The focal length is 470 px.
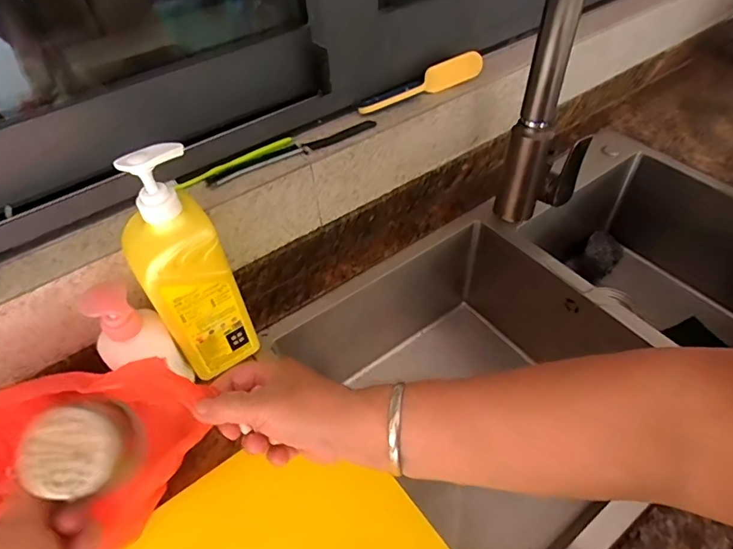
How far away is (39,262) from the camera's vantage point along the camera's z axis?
51.1cm

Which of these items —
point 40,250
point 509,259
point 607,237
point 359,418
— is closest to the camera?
point 359,418

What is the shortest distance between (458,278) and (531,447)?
61.5 centimetres

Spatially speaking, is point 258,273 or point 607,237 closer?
point 258,273

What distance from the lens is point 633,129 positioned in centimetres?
91.0

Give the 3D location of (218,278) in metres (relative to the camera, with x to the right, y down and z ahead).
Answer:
(-0.155, 0.005, 0.495)

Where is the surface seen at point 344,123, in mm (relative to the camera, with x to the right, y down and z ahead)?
(-31, -209, 657)

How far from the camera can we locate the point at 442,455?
33.4 cm

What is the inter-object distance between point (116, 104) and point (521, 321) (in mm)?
660

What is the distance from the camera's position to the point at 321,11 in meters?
0.578

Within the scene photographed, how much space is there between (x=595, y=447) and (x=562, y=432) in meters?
0.020

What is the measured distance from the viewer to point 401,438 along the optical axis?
1.121 ft

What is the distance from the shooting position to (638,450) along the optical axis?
28.4 centimetres

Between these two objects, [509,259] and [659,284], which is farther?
[659,284]

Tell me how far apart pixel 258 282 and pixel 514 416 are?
1.436ft

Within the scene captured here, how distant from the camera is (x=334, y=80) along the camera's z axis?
2.074 ft

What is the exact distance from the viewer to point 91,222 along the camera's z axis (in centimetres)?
54.4

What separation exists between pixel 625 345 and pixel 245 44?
61.8 cm

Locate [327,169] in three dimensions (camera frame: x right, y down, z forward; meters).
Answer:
(-0.051, -0.138, 0.617)

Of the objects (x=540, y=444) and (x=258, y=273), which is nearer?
(x=540, y=444)

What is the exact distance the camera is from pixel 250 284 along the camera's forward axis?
65.5cm

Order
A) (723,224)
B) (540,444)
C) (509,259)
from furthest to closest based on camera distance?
1. (723,224)
2. (509,259)
3. (540,444)

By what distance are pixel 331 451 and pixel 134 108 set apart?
17.51 inches
